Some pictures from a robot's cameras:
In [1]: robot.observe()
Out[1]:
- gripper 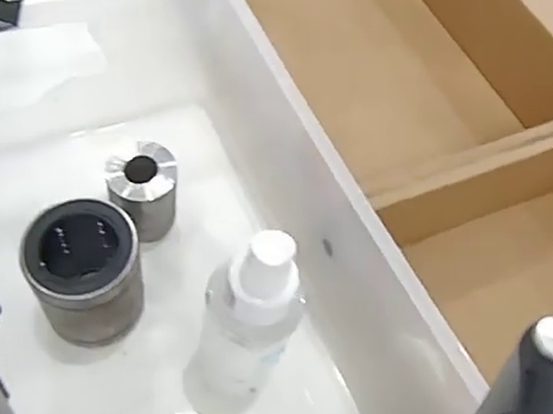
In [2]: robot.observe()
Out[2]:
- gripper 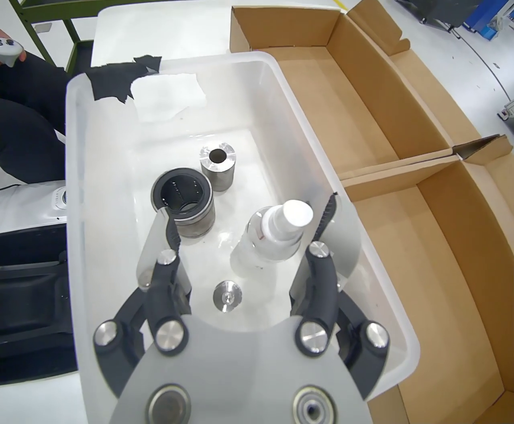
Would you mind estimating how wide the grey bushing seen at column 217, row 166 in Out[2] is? roughly 0.034 m
